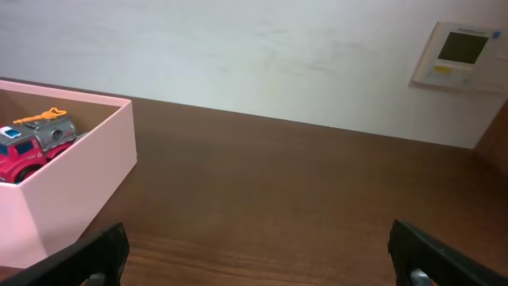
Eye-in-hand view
distance gripper fingertips→the red toy truck at [34, 140]?
[A] 22.3 cm
[B] 33.6 cm
B
